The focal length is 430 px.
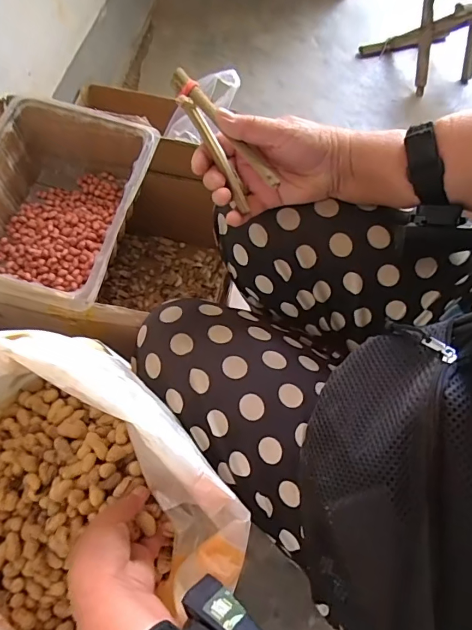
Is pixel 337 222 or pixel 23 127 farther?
pixel 23 127

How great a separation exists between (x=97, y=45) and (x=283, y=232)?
95.7 cm

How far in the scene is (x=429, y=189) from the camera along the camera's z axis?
353mm

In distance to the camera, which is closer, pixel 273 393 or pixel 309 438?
pixel 309 438

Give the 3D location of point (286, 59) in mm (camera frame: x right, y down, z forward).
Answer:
(160, -799, 1325)

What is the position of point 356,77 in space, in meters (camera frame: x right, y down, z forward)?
(0.370, -0.732, 1.304)

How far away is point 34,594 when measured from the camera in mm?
465

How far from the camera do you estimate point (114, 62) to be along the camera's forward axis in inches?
45.41

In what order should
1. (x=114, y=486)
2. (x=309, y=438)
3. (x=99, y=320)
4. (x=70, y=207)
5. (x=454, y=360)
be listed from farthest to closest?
1. (x=70, y=207)
2. (x=99, y=320)
3. (x=114, y=486)
4. (x=309, y=438)
5. (x=454, y=360)

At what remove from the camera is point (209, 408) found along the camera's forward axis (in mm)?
388

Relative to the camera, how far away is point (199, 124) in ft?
1.29

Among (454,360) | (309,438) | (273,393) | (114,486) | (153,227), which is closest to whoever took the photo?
(454,360)

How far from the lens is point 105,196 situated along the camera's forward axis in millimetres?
745

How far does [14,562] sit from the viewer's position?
0.46 metres

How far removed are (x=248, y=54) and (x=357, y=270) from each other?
1.18 meters

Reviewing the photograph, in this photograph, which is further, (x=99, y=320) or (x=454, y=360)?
(x=99, y=320)

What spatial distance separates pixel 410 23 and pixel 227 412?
143.8 centimetres

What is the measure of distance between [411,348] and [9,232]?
0.64 meters

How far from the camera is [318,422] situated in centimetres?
33.6

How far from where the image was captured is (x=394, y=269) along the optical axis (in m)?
0.41

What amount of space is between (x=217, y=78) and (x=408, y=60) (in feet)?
3.06

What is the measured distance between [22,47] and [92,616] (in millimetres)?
856

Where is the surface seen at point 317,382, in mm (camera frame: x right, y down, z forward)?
(75, 61, 397)
